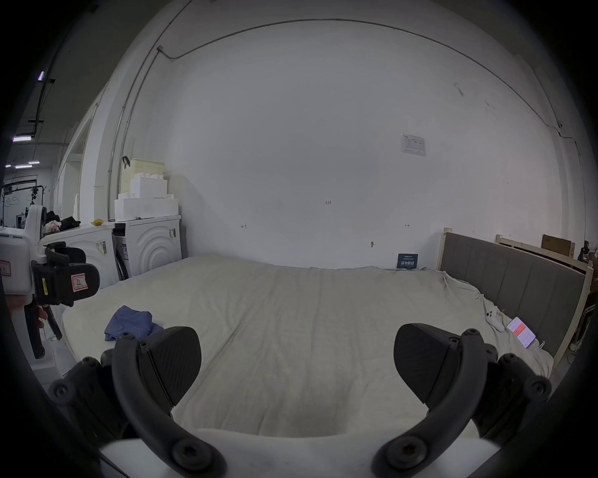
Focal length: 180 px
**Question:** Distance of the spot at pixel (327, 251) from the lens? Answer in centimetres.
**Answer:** Around 129 centimeters

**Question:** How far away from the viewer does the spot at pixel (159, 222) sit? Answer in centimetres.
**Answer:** Around 109 centimeters

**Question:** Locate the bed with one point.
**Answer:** (291, 324)

